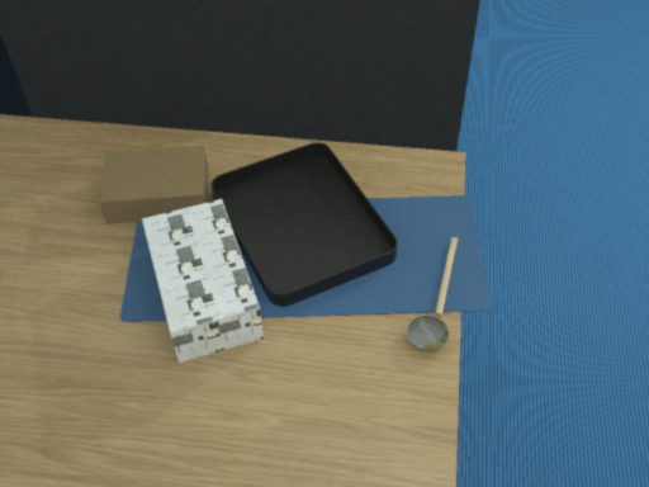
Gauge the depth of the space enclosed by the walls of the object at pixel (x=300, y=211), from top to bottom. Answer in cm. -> 2.6 centimeters
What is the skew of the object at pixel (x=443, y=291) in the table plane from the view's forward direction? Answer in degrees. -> 16 degrees
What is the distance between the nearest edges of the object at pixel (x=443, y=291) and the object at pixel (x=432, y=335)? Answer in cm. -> 0.9 centimeters
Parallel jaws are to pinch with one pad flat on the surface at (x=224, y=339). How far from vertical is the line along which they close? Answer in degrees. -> 90 degrees
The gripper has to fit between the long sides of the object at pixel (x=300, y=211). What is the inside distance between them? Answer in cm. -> 19.6 centimeters
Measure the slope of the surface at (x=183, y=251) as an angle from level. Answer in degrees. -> 0 degrees
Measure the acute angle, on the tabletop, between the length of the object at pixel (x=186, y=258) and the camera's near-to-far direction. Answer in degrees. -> 18 degrees
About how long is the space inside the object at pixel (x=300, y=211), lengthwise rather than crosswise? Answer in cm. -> 25.2 centimeters
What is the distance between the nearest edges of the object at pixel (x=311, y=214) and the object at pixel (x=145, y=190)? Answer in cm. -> 0.8 centimeters
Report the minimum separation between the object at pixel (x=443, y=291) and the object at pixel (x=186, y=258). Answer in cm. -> 23.3 centimeters
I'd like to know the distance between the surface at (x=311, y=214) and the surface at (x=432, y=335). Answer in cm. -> 27.3 centimeters
